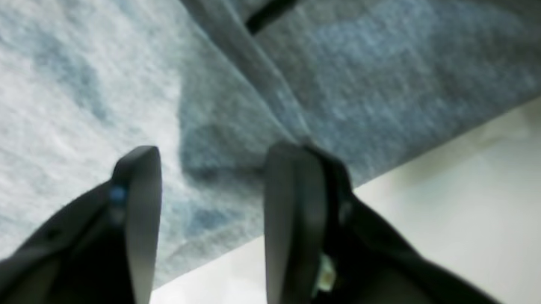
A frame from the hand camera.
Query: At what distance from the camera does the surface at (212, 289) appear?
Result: 17.0 cm.
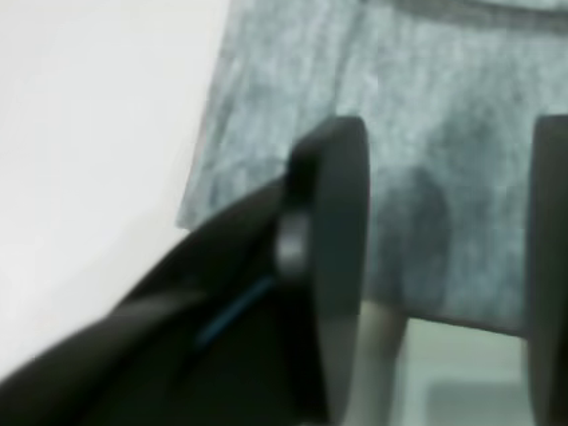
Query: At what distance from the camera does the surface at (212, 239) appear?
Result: 9.4 cm.
